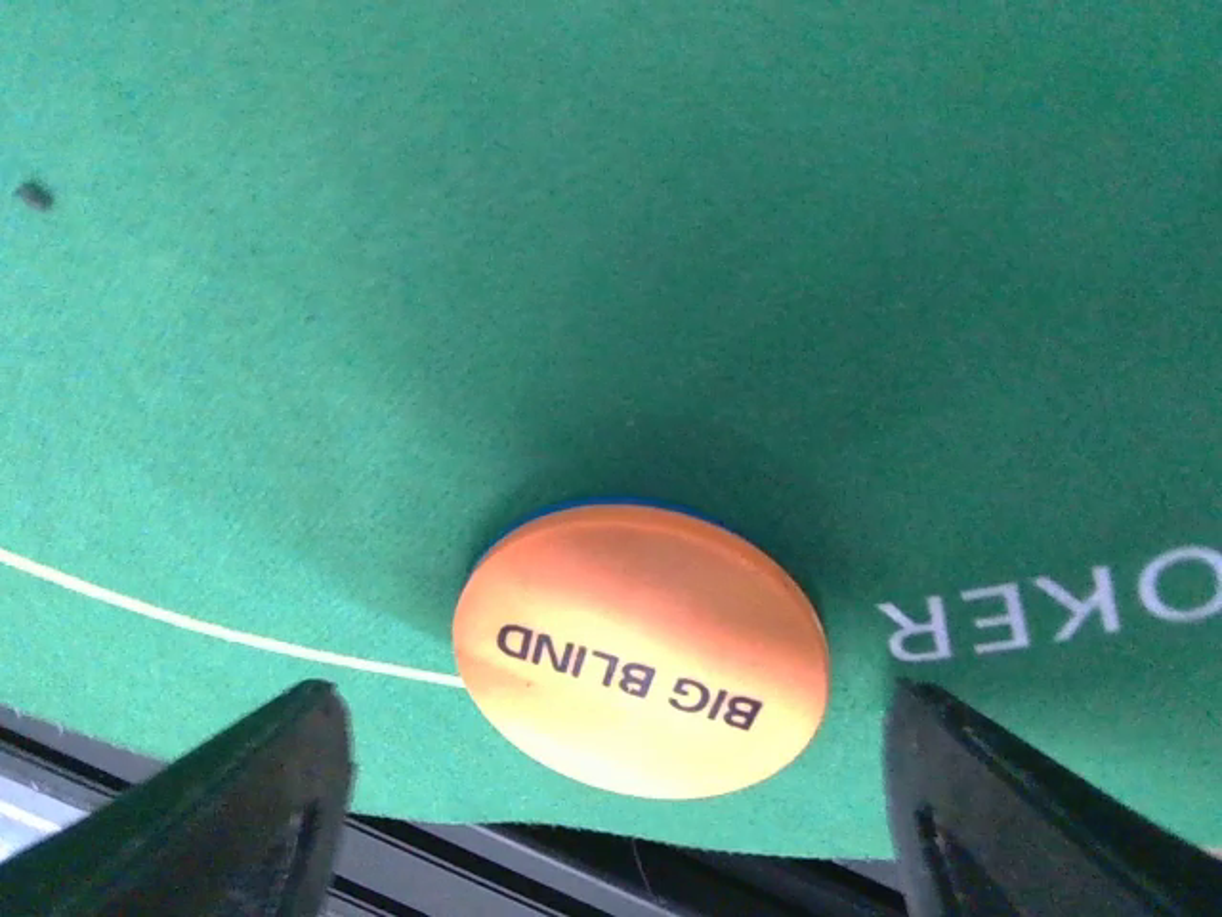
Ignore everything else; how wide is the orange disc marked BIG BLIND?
About 0.05 metres.
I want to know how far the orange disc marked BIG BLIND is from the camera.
Somewhere near 0.09 metres.
